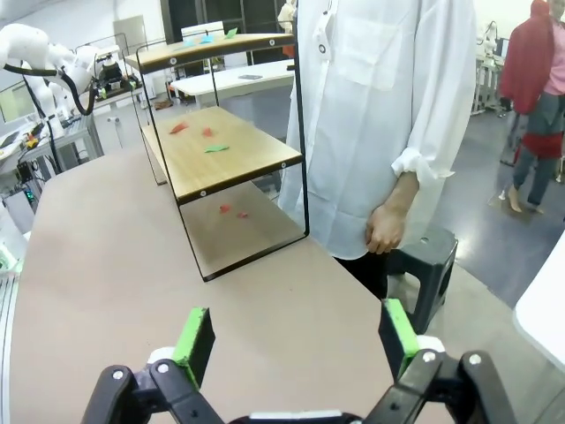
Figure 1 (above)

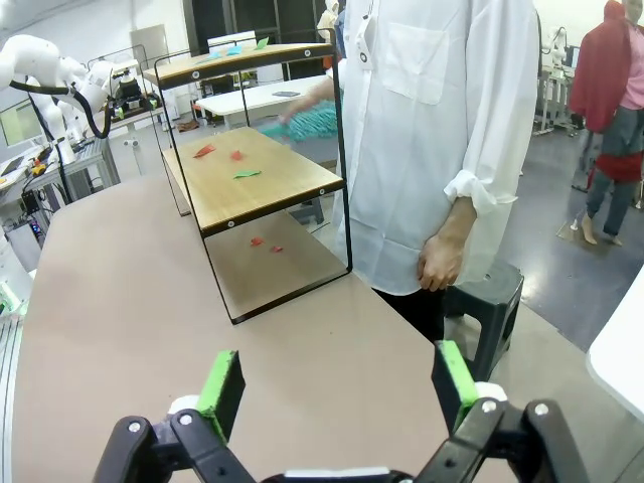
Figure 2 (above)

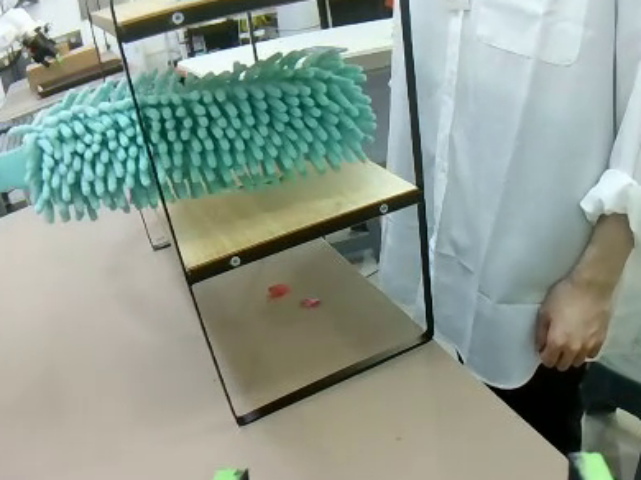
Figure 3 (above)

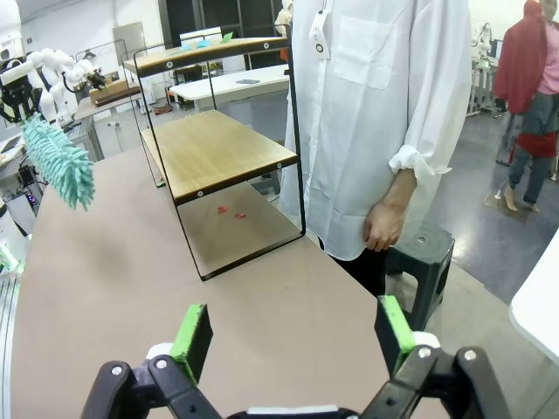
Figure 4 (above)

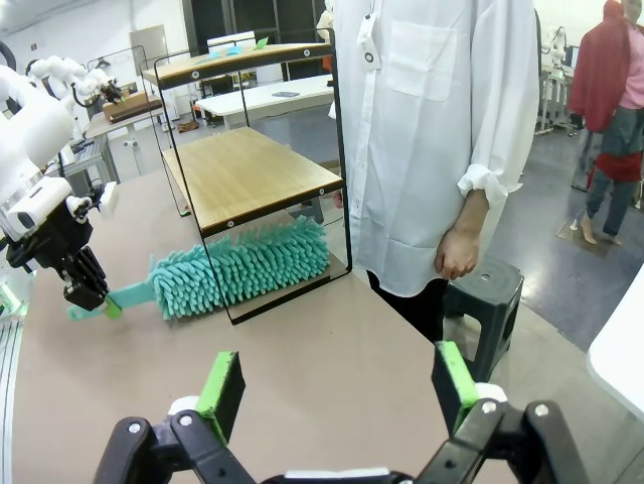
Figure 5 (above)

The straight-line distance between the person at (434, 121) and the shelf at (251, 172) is 11.5 inches.
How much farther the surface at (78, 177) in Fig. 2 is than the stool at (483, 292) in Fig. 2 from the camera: 40.6 inches.
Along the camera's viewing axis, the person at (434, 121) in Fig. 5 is 20.1 inches out.
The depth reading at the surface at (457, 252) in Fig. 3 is 25.9 inches.
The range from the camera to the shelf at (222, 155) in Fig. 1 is 20.1 inches.
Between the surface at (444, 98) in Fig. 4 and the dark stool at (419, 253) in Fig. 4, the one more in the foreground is the surface at (444, 98) in Fig. 4.
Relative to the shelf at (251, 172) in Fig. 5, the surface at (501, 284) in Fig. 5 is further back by 21.4 inches.
